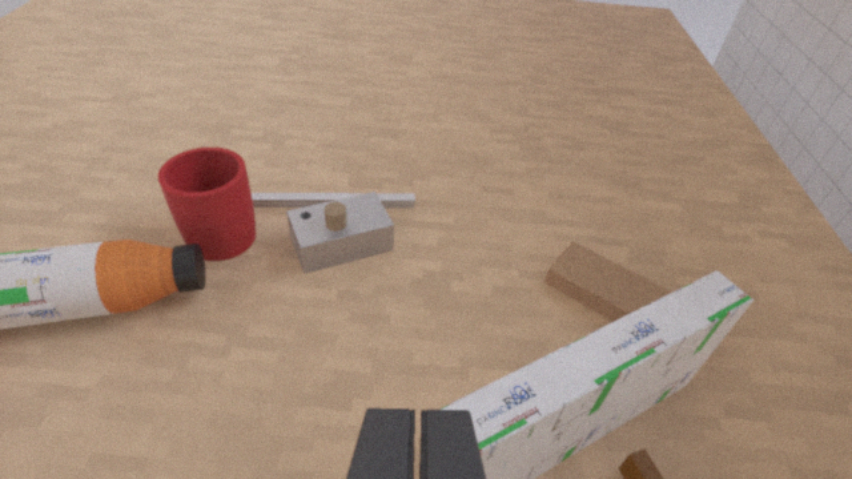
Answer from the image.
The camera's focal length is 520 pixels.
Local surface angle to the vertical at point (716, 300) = 90 deg
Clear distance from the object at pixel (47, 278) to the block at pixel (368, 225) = 2 inches
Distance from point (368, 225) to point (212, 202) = 4 inches
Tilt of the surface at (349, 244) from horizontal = 90 deg
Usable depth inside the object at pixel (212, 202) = 2 inches
